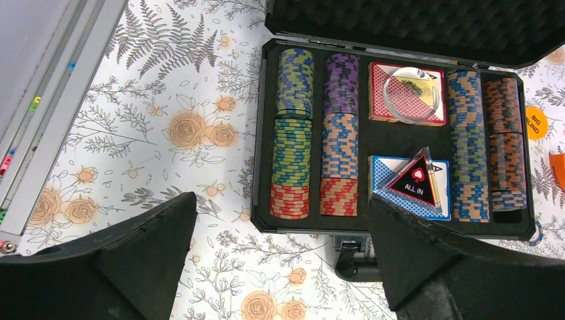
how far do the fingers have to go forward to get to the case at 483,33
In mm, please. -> 245 mm.
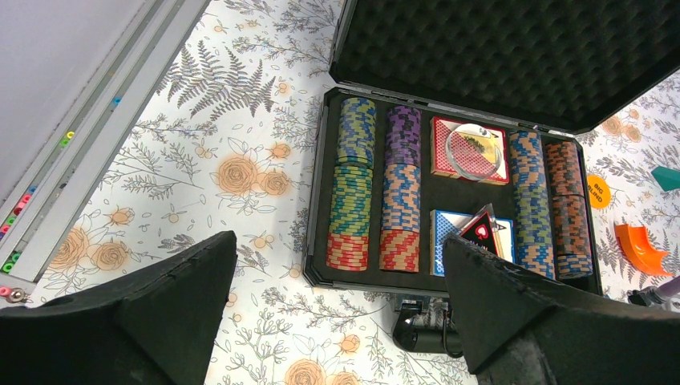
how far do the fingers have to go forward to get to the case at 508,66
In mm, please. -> 261 mm.
